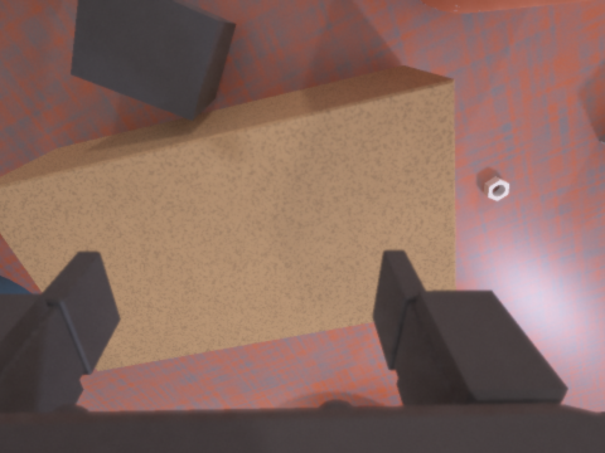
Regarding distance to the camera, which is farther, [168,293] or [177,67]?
[168,293]

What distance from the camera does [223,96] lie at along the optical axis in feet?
0.516

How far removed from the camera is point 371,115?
0.112 metres

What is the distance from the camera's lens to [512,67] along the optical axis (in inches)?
6.20

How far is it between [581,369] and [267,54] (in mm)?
286

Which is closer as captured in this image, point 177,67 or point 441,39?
point 177,67

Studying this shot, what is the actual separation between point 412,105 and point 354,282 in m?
0.068

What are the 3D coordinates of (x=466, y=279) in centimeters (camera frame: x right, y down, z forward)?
(9.5, 3.1, 21.2)

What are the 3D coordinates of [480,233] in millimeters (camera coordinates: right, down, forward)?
(96, 4, 197)

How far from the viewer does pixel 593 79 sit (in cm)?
16.2

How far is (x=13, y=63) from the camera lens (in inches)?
5.79

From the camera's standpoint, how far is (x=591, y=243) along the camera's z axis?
0.666 ft

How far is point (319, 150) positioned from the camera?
11.6 cm

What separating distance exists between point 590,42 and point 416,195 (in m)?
0.109

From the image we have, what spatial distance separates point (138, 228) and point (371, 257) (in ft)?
0.282

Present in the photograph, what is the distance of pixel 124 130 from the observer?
162 mm

